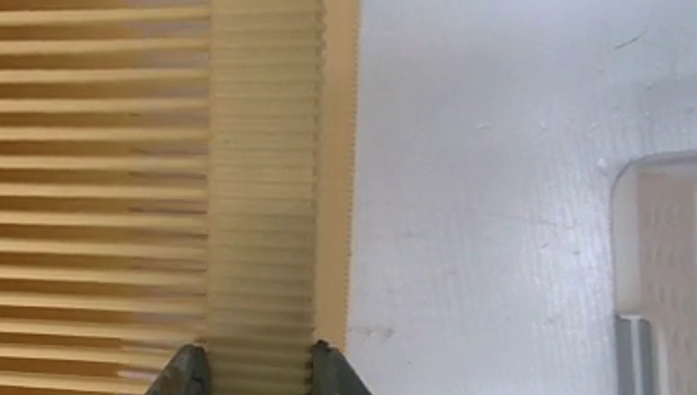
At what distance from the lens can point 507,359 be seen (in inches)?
13.75

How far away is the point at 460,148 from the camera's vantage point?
1.156 feet

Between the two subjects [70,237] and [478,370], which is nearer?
[70,237]

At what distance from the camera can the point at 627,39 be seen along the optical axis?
1.118ft

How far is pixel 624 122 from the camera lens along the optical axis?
1.118 feet

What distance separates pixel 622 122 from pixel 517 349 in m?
0.103

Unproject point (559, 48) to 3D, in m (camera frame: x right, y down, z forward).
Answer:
(0.086, -0.060, 0.345)

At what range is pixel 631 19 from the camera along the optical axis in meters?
0.340

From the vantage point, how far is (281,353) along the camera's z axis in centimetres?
13.4

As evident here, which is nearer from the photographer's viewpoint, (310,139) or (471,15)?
(310,139)

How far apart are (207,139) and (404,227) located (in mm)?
225

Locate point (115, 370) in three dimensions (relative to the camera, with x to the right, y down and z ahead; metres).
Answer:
(-0.043, 0.032, 0.141)

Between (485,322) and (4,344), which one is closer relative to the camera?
(4,344)

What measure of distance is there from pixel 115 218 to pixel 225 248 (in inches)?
0.88

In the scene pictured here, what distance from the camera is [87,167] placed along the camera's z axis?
141mm

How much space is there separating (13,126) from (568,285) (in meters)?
0.258

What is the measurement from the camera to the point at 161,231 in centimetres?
14.1

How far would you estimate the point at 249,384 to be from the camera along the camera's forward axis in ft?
0.440

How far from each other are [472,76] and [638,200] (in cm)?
8.5

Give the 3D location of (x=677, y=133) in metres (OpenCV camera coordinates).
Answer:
(0.131, -0.024, 0.337)
